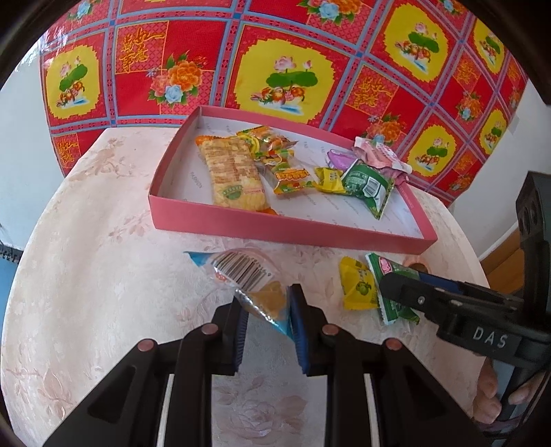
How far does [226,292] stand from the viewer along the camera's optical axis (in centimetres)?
12.5

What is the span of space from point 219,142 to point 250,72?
0.104 metres

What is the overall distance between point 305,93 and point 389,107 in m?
0.127

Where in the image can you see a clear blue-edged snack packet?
[240,273]

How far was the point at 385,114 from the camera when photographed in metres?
0.231

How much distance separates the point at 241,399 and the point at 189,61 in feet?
0.991

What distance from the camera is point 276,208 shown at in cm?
18.0

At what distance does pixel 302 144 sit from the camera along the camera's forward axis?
26.7cm

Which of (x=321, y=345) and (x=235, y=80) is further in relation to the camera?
(x=235, y=80)

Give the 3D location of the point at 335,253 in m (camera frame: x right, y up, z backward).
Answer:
(0.058, -0.016, -0.168)

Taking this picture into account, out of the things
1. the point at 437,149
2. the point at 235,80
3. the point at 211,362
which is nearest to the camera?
the point at 211,362

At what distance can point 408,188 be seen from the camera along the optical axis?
230 millimetres

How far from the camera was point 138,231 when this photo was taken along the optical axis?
13.2 centimetres

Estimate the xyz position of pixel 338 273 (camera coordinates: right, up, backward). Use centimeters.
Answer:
(5.6, -3.1, -15.7)

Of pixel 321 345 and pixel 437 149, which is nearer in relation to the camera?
pixel 321 345

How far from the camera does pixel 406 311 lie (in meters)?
0.137

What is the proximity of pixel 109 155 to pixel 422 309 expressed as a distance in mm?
302

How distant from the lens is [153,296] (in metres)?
0.110
